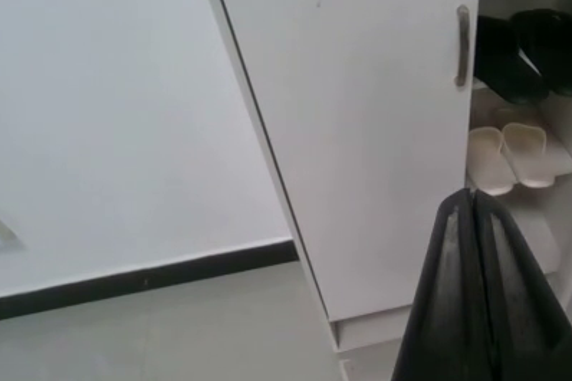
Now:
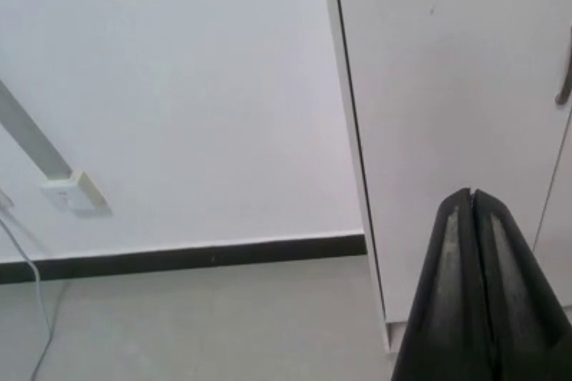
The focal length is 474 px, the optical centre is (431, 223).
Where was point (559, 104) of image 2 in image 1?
[459, 86]
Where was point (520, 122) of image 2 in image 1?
[426, 108]
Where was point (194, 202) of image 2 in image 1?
[115, 225]
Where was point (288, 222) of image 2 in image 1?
[219, 235]
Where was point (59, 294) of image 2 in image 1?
out of view
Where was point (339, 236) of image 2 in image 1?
[269, 244]
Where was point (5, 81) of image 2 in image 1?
out of view
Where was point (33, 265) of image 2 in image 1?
out of view
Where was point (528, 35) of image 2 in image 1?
[417, 22]
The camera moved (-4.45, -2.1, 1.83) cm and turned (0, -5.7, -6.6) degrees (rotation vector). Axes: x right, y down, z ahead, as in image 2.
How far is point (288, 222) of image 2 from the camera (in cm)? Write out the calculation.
In image 1: (219, 235)
Lens distortion: small
Corrected for the turn = (219, 235) rotated by (0, 5.7, 6.6) degrees = (273, 214)
Parallax in x = 273 - 288 = -15 px
Pixels from centre = 273 - 431 = -158 px
Depth = (focal length · move right - pixels from centre · move ahead) / parallax = (474 · (-4.45) - (-158) · 1.83) / (-15) = (-2109.3 - (-289.14)) / (-15) = -1820.16 / (-15) = 121.3 cm
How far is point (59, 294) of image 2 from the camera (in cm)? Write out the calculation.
In image 1: out of view, so can't triangulate
Estimated depth ≈ 123.8 cm
